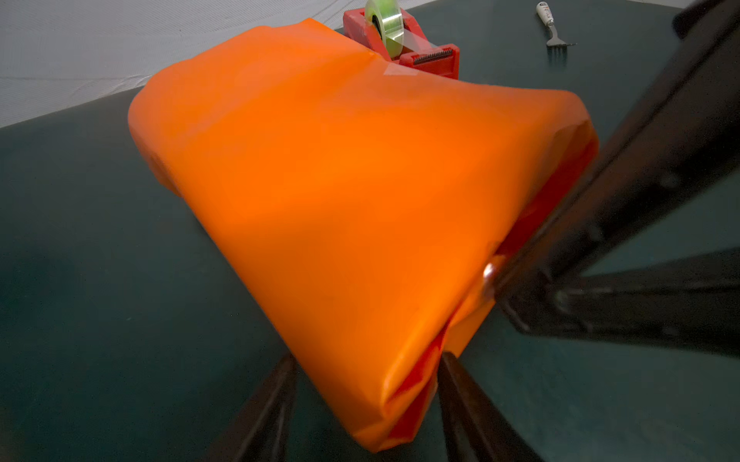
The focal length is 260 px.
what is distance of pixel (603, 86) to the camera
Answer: 26.9 centimeters
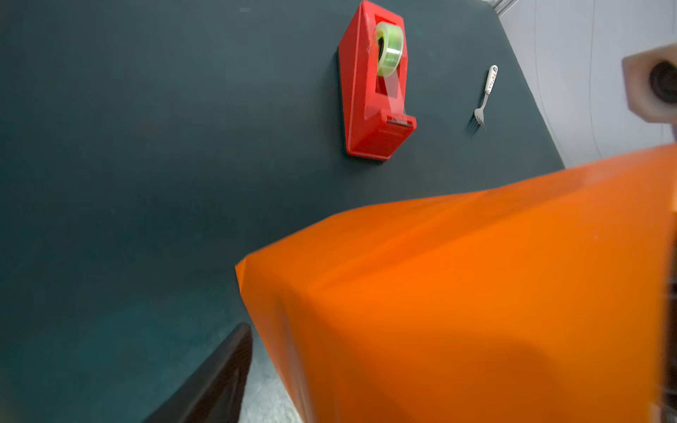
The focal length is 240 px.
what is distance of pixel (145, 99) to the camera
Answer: 21.0 centimeters
